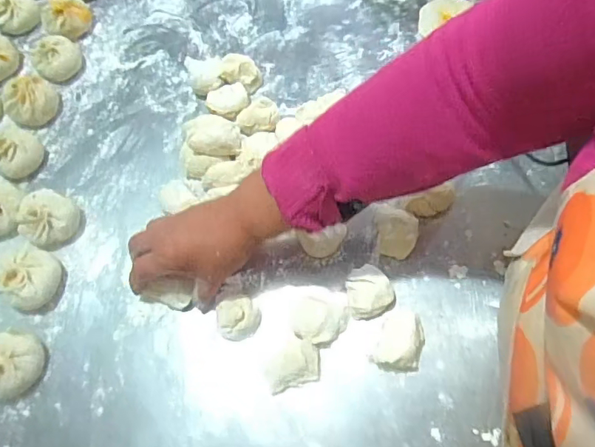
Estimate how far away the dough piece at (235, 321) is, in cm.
49.8
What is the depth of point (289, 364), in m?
0.469
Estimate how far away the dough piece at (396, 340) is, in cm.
48.2
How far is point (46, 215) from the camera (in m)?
0.513
